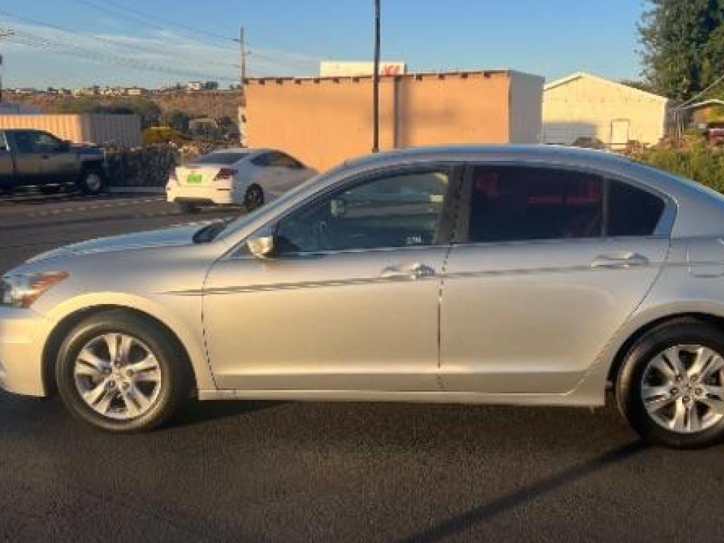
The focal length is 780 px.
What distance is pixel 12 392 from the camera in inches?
183

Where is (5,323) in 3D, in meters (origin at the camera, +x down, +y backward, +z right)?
(0.29, -4.52, -1.98)

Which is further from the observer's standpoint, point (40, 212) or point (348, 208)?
point (40, 212)

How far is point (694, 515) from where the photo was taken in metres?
3.40

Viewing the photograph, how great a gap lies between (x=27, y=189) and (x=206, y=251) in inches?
716

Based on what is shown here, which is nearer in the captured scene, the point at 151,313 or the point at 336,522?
the point at 336,522

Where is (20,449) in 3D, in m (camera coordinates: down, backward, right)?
(0.96, -4.38, -1.84)

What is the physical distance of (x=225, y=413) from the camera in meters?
4.82

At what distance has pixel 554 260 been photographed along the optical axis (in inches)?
155

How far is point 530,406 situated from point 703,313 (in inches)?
44.6

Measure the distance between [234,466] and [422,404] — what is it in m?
1.30

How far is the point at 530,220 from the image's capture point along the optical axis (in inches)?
160

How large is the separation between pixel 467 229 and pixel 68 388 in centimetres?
237

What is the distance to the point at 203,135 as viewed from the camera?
5995cm

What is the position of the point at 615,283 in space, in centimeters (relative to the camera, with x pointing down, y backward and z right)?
(6, -389, 129)

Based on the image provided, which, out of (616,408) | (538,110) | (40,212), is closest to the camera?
(616,408)

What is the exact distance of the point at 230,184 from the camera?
53.3 feet

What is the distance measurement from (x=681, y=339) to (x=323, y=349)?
6.12ft

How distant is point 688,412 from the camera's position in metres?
3.98

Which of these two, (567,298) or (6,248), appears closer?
(567,298)

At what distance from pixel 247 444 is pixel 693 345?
96.6 inches

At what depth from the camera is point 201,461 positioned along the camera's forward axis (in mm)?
4148

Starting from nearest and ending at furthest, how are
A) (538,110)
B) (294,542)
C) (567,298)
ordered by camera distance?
(294,542)
(567,298)
(538,110)
